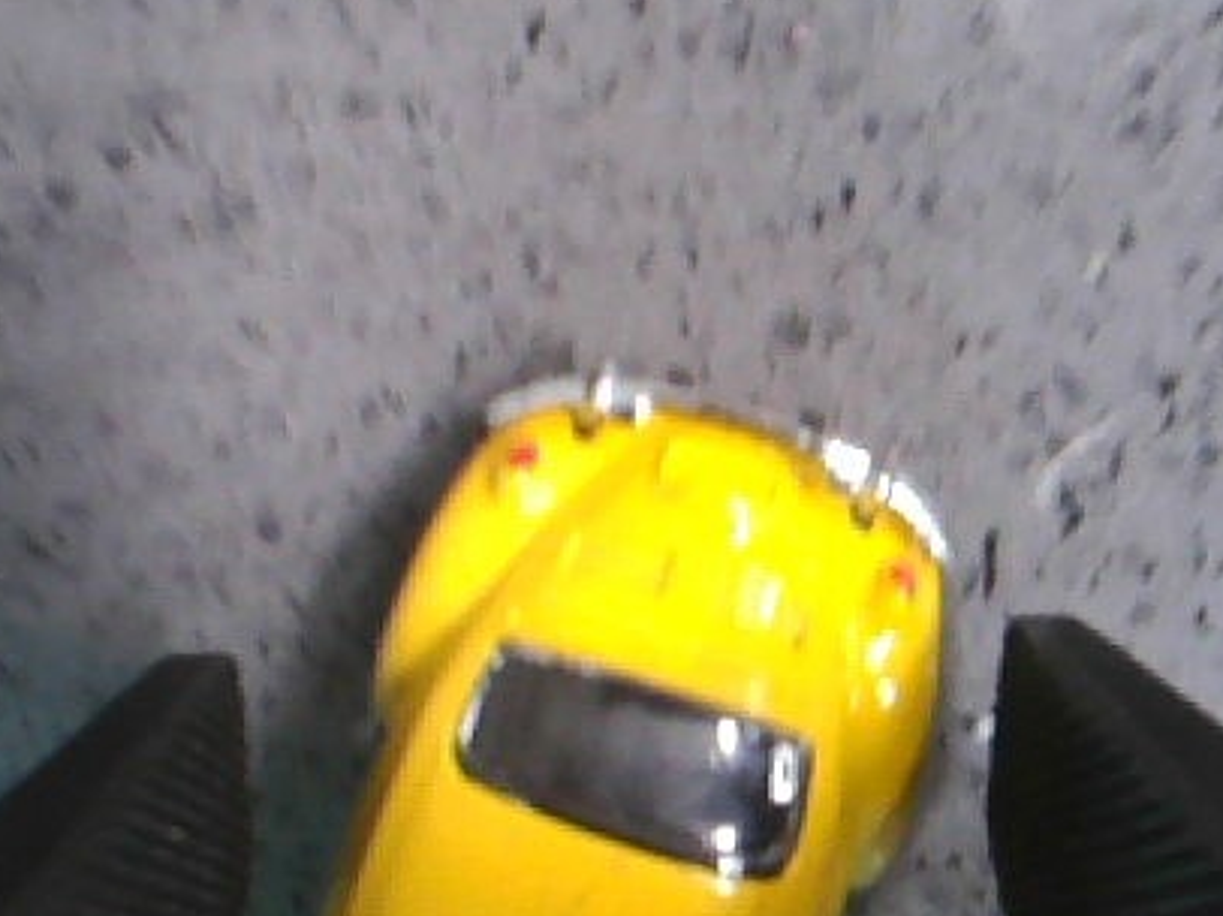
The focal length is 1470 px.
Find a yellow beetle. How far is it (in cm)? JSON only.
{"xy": [664, 652], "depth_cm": 11.3}
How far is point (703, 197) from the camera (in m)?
0.133
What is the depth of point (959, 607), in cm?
13.7
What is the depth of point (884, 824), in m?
0.122
